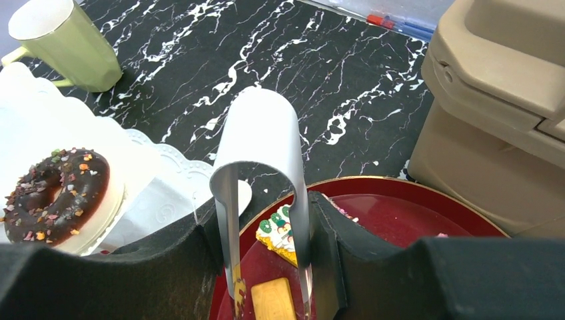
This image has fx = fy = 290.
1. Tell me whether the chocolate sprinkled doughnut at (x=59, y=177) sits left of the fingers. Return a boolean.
true
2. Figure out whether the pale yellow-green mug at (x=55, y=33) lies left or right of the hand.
left
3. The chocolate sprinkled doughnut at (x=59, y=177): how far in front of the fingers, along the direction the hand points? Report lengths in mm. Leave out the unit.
26
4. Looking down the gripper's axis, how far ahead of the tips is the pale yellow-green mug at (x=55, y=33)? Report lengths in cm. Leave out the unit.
25.3
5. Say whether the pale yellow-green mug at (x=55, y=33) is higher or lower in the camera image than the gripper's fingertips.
higher
